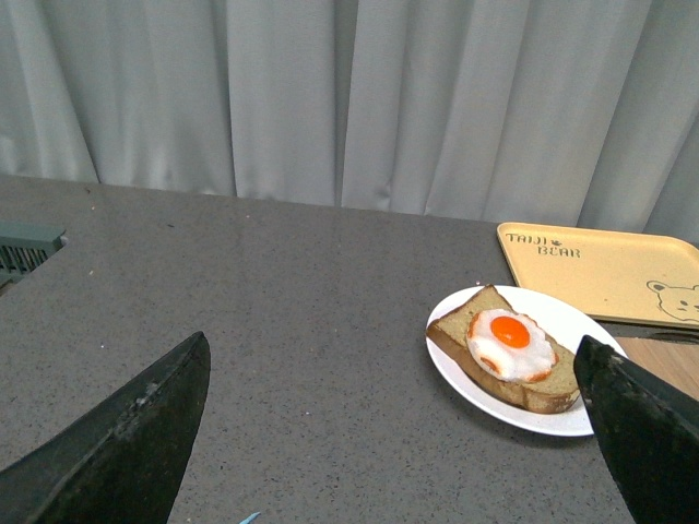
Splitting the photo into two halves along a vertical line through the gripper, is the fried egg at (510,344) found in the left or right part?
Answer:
Right
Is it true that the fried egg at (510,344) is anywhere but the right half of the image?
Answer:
No
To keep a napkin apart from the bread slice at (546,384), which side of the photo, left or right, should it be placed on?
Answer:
Left
